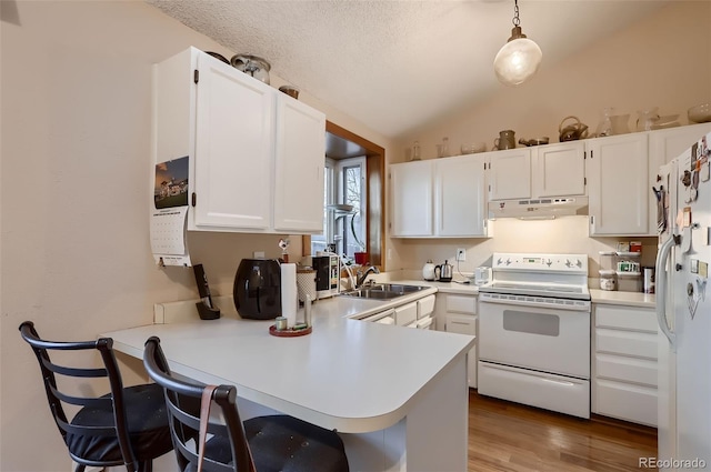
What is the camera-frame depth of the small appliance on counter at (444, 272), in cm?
345.1
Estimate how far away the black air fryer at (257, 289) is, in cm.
168.3
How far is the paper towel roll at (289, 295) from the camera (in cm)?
147.0
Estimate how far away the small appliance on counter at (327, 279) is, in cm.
234.2
